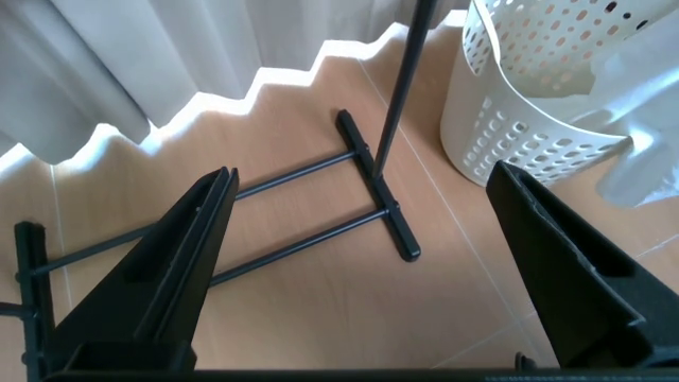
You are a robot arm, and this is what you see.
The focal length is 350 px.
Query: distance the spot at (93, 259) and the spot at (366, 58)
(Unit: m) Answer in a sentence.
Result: I get 0.828 m.
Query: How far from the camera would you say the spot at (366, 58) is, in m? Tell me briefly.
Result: Maybe 0.963 m.
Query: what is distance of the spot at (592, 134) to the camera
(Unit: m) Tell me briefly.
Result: Looks like 0.503 m.
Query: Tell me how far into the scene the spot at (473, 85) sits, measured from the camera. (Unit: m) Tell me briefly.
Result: About 0.578 m.
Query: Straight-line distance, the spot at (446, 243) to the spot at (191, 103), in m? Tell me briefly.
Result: Straight line: 0.720 m.
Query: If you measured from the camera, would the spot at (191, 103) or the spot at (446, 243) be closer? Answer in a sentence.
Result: It looks like the spot at (446, 243) is nearer.
